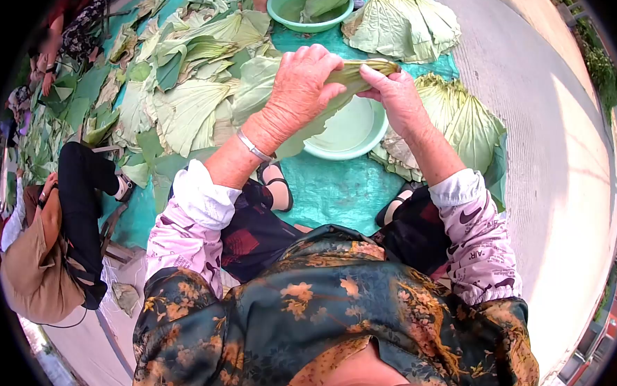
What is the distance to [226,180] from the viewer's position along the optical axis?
24.6 centimetres

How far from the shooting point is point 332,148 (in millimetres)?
745

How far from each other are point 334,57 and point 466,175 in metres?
0.232

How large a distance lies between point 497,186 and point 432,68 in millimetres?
586

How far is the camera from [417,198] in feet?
1.237

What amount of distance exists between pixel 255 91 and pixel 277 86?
112mm

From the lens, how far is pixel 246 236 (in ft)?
1.213

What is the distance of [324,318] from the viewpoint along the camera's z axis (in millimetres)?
215

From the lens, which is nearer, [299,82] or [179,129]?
[299,82]

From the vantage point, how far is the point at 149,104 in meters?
0.592

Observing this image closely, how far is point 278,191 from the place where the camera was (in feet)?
2.159

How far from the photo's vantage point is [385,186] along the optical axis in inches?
29.07

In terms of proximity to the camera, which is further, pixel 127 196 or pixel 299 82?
pixel 127 196

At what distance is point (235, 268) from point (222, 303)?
0.617 ft

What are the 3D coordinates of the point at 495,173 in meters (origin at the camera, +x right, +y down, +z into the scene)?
(0.590, -0.067, 0.477)

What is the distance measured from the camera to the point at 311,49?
0.224 metres

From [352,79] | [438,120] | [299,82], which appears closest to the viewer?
[299,82]

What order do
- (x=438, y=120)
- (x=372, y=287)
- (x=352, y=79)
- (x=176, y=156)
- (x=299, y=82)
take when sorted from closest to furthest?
(x=299, y=82), (x=372, y=287), (x=352, y=79), (x=438, y=120), (x=176, y=156)

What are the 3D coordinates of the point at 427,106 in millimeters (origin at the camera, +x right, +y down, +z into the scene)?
(396, -295, 595)

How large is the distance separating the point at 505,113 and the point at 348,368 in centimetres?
135.0

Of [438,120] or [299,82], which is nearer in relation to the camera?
[299,82]

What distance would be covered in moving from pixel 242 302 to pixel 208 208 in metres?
0.120

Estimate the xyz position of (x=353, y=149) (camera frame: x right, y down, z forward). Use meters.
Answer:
(0.138, -0.134, 0.644)
